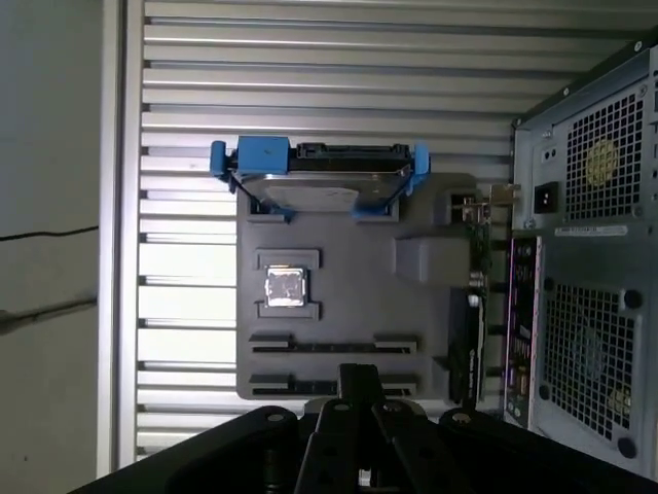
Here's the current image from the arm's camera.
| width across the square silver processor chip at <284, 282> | 0.035 meters. |
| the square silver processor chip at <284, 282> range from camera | 0.354 meters. |
